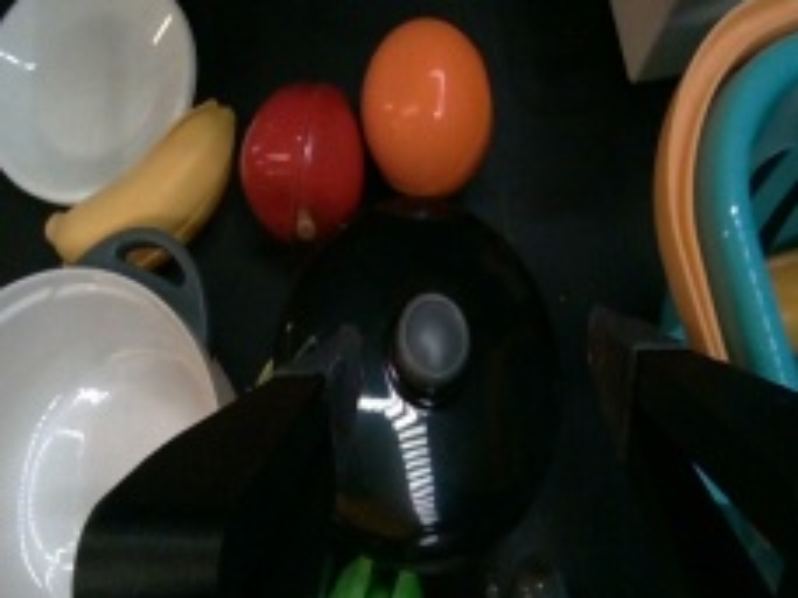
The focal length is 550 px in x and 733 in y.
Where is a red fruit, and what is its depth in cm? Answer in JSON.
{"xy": [302, 155], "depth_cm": 21.4}
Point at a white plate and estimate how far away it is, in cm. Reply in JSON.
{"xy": [92, 43], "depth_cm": 26.4}
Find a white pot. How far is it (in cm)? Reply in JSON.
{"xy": [64, 519], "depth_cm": 21.1}
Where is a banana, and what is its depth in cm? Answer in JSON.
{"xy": [155, 176], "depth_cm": 23.2}
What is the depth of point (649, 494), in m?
0.117
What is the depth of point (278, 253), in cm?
25.0
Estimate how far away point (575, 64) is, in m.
0.285
